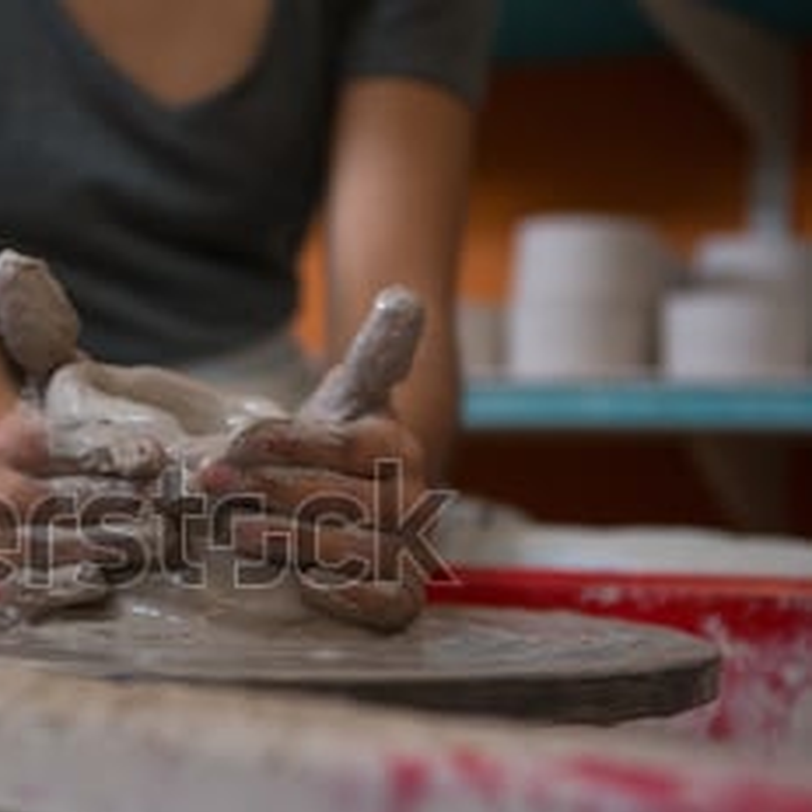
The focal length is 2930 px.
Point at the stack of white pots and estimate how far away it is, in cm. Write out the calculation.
Position in the image: (586, 299)
Edge pixels: (551, 379), (621, 218)
Apparent size = sqrt((621 - 551)^2 + (379 - 218)^2) = 176 px
Actual size: about 11.9 cm
Depth = focal length * actual size / apparent size = 2930 * 11.9 / 176 = 198.1 cm
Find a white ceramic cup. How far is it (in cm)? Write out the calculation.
Position in the image: (589, 260)
Edge pixels: (512, 260), (670, 260)
Apparent size = 670 - 512 = 158 px
Actual size: about 10.7 cm
Depth = focal length * actual size / apparent size = 2930 * 10.7 / 158 = 198.4 cm
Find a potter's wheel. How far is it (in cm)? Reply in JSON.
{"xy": [334, 652], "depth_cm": 99.0}
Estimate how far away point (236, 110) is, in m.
1.46
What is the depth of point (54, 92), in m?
1.45
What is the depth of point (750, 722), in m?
1.13
